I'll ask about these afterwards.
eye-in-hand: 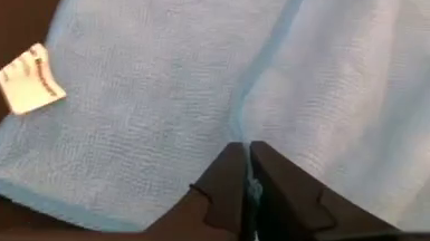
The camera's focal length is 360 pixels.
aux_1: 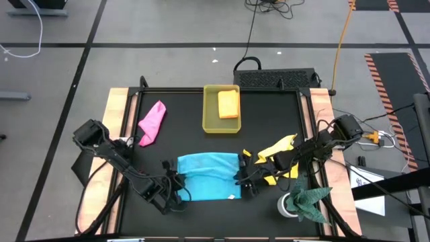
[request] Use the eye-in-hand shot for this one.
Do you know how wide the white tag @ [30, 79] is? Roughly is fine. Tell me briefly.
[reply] Probably around 2 centimeters.
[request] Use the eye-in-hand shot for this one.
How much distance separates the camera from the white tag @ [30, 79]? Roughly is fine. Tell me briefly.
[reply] Around 14 centimeters.
